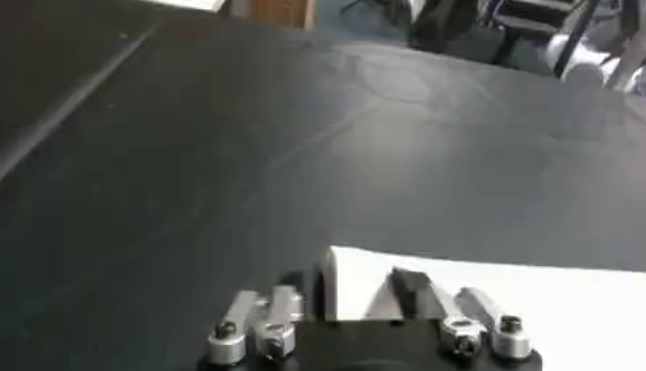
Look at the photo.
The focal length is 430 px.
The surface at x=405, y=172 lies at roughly 33 cm from the camera.
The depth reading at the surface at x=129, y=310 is 20 cm.
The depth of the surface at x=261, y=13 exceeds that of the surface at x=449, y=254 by 80 cm.
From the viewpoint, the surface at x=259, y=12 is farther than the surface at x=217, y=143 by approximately 76 cm.
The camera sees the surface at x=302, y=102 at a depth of 39 cm.
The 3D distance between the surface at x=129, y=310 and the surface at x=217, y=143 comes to 14 cm.
